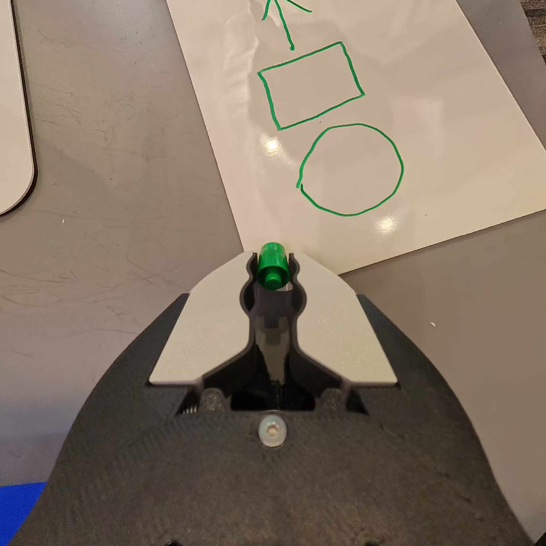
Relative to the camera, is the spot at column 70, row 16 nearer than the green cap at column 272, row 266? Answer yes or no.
No
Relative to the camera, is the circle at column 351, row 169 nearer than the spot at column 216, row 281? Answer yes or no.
No
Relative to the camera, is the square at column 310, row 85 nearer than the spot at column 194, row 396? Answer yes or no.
No
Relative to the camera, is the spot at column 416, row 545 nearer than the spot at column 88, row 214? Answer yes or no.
Yes
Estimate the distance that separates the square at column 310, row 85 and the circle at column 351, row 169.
7.5 cm
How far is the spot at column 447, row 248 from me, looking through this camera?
15.2 cm
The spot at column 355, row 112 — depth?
17.0 cm
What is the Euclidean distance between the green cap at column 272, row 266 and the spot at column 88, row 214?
13.2 cm
